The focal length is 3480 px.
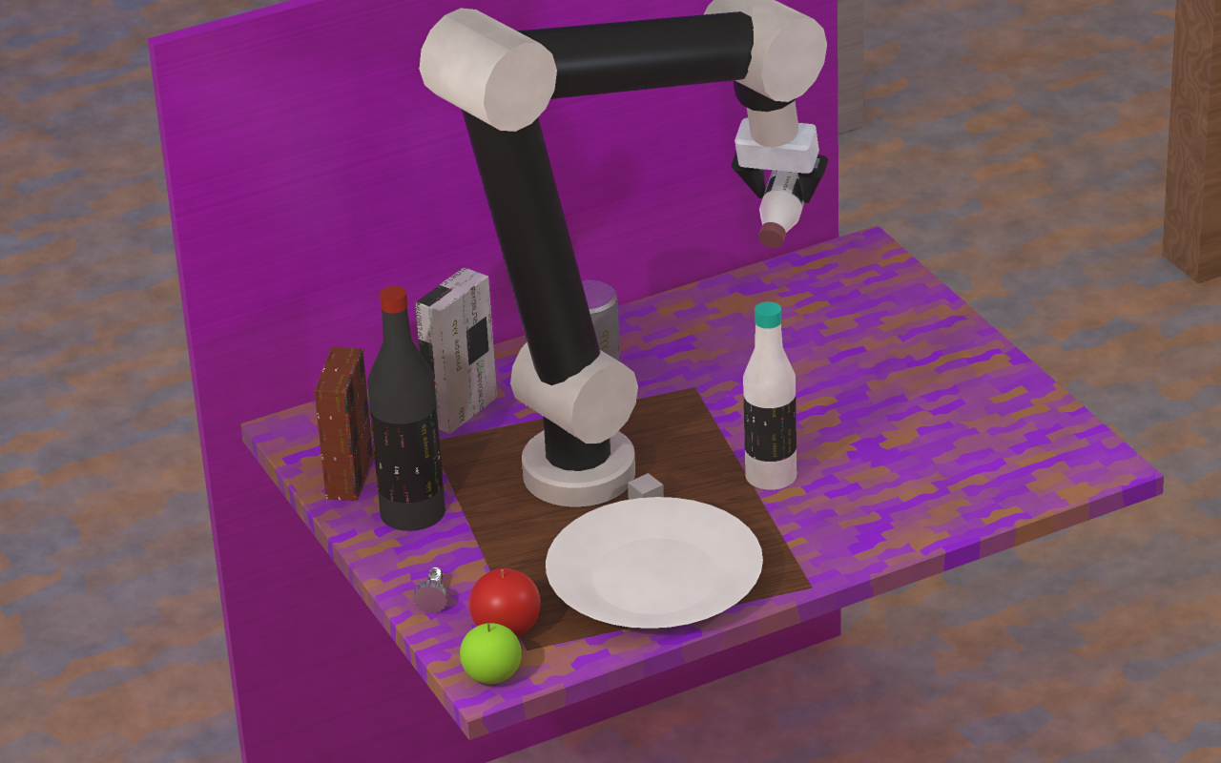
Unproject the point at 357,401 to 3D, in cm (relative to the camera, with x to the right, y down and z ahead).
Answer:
(-29.4, 2.3, 403.4)

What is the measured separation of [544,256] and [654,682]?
1.23m

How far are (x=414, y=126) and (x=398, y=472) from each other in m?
0.51

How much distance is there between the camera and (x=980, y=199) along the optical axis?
6.03 meters

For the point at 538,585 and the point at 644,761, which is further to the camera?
the point at 644,761

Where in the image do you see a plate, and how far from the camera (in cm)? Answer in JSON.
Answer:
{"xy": [653, 562], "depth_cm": 393.2}

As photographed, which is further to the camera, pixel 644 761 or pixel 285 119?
pixel 644 761

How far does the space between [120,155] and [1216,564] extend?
2.22m

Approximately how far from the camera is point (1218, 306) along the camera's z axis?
572.4cm

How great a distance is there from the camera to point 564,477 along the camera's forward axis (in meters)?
4.02

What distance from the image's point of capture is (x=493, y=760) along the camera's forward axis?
4.84 metres

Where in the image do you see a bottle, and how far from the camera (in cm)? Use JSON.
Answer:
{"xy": [404, 424], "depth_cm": 392.6}

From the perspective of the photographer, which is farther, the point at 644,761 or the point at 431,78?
the point at 644,761

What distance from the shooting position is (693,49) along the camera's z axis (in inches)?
150.78

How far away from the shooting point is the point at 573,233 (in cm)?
445.4

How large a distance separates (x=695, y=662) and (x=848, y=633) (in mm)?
252

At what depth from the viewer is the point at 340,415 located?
399.6 cm

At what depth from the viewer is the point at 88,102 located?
21.172ft

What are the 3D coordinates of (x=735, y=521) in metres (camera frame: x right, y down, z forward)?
(0.143, 0.159, 3.957)
